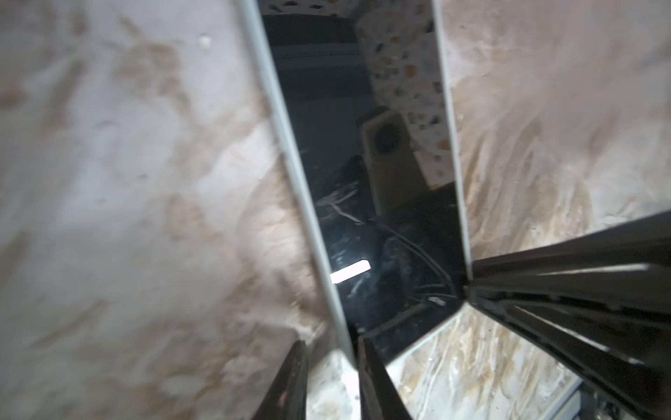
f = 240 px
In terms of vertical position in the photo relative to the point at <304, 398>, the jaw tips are further up.
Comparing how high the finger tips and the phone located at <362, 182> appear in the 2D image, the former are lower.
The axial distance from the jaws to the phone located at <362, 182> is 3.2 cm.
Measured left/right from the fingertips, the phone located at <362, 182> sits 1.5 cm to the right.
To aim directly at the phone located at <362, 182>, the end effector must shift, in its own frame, up.
